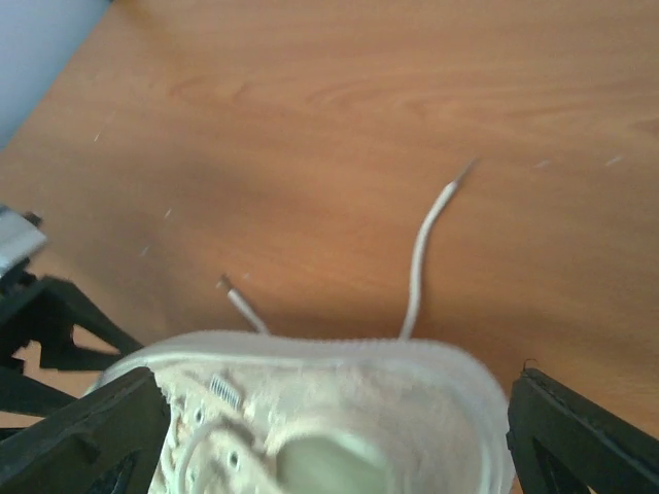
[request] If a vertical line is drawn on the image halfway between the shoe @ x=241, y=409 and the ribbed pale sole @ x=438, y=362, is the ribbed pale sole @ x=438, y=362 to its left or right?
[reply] Right.
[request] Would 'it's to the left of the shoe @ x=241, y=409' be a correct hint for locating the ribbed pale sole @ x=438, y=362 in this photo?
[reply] No.
